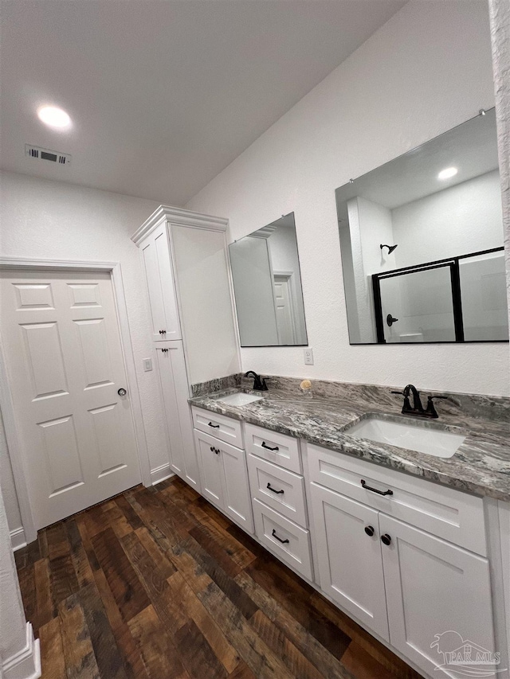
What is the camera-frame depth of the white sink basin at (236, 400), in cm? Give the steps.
Opposite edges: (216, 399), (261, 399)
Actual size across the view ~ 36.1 cm
Size in pixels = 261 - 216 = 45 px
Focal length ~ 270 px
Depth = focal length * actual size / size in pixels = 270 * 36.1 / 45 = 216.6 cm
